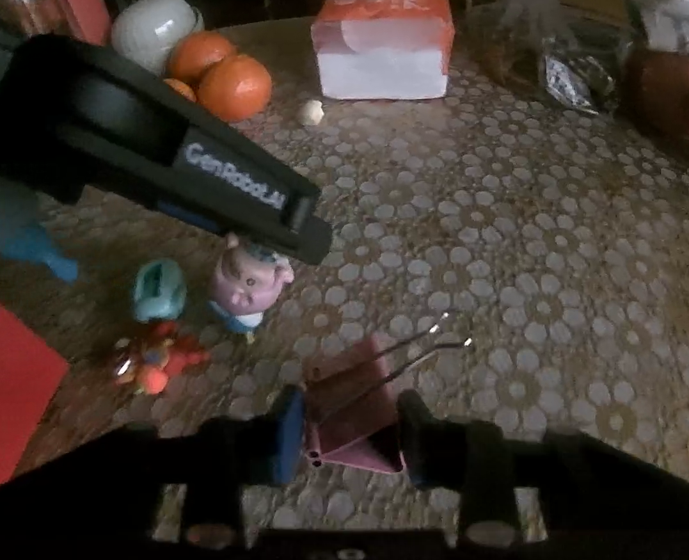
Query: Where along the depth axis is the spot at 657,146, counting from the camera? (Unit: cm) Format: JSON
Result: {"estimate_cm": 27.4}
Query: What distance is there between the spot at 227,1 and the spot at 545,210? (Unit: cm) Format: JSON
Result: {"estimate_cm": 197.3}
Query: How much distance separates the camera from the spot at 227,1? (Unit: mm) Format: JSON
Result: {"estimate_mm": 1737}
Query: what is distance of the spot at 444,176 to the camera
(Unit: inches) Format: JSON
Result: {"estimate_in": 10.9}
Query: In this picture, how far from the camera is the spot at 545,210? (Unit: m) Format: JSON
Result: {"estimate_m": 0.251}
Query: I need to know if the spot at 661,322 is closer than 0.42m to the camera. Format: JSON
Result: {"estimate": true}
